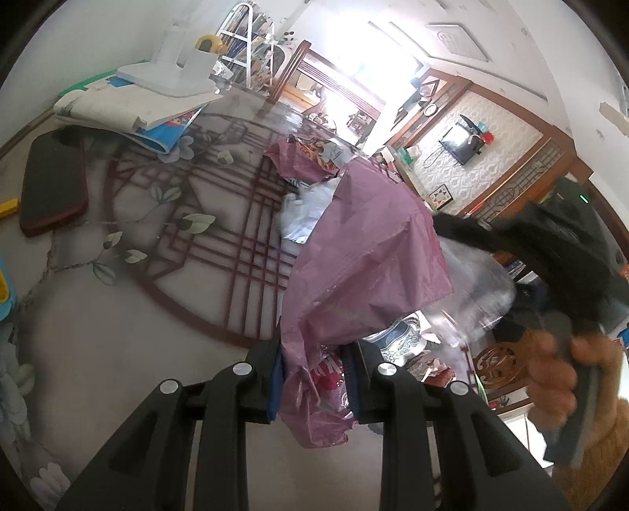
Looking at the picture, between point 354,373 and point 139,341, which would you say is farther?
point 139,341

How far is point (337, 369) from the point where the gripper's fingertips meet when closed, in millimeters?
33

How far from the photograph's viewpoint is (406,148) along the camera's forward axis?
11.716 ft

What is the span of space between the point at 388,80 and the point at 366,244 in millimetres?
5532

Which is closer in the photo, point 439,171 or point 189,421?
point 189,421

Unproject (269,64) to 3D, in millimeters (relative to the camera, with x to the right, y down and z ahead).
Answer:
(-327, -1462, 1295)

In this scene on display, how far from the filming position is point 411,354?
220mm

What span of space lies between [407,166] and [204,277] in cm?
374.9

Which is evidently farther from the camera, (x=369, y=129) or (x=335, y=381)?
(x=369, y=129)

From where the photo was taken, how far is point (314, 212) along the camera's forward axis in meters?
0.255

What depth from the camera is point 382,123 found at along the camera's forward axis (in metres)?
0.666

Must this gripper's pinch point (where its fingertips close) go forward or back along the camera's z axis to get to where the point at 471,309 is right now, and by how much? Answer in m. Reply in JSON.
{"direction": "forward", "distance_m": 0.029}

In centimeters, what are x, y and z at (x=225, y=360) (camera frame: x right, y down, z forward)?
(-6.6, 7.1, 16.1)

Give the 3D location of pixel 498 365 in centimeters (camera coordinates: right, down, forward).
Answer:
(65.1, 35.7, 61.6)

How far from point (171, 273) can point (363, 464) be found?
23.8 cm

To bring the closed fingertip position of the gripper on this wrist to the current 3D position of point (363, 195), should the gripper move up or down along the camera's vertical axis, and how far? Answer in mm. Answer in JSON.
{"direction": "up", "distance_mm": 64}

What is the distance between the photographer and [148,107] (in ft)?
0.705

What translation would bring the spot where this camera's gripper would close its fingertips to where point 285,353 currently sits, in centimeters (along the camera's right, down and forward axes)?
(-1.1, -0.1, -4.3)

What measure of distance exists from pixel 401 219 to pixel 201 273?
167 millimetres

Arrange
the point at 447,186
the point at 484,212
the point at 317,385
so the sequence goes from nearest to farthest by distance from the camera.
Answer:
1. the point at 317,385
2. the point at 484,212
3. the point at 447,186

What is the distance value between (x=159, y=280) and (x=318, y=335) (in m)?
0.144

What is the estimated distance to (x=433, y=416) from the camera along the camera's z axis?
0.062 m

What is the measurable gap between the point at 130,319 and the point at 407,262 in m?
0.175

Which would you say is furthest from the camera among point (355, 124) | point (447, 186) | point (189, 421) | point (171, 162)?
point (447, 186)

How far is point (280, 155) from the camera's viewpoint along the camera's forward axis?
32.0 cm

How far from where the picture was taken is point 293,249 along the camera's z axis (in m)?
0.271

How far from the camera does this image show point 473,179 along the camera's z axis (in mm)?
2359
